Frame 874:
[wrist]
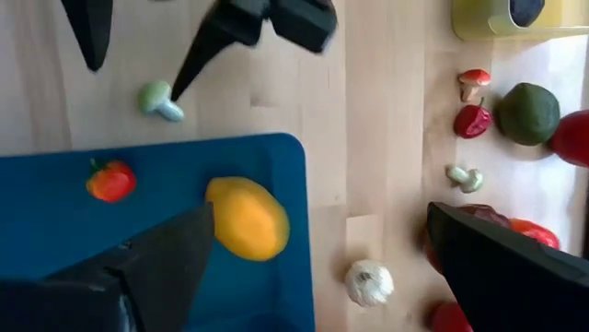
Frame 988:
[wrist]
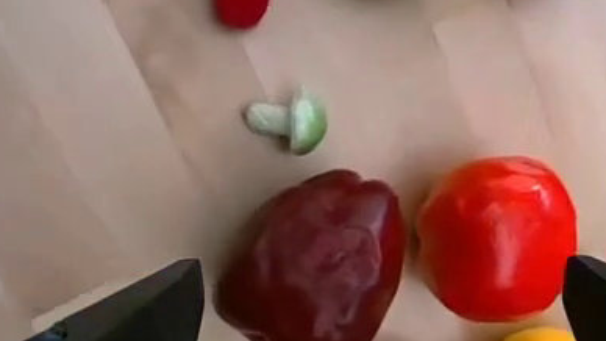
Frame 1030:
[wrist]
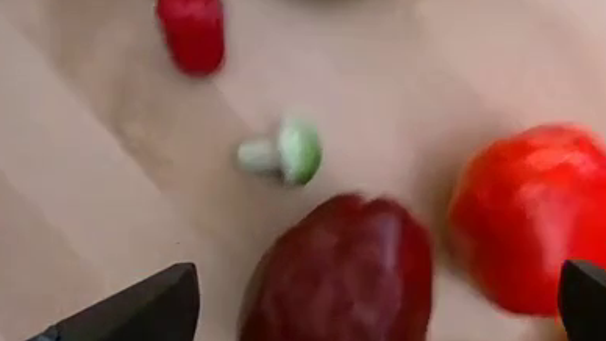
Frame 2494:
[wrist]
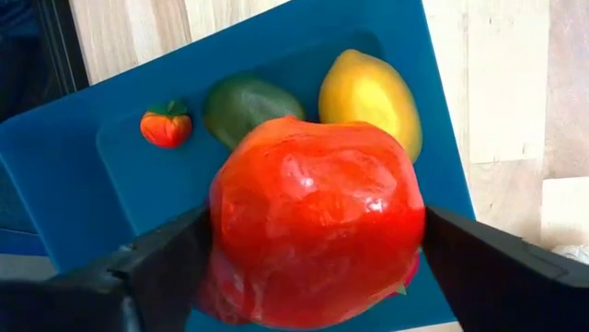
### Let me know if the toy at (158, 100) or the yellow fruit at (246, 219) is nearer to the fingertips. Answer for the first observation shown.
yellow fruit

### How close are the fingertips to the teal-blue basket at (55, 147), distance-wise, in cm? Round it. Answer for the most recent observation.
21

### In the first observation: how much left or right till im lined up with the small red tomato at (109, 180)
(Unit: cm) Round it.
15 left

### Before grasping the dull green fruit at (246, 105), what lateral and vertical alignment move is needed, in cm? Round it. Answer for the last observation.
4 left and 3 up

